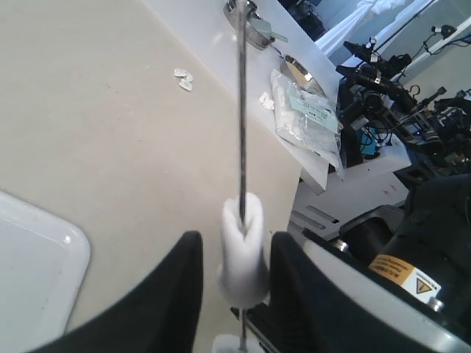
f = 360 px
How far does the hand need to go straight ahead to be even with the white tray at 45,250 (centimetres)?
19.2 cm
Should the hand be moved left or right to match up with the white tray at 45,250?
left
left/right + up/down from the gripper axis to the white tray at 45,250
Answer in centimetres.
left by 18.0 cm; down by 12.9 cm
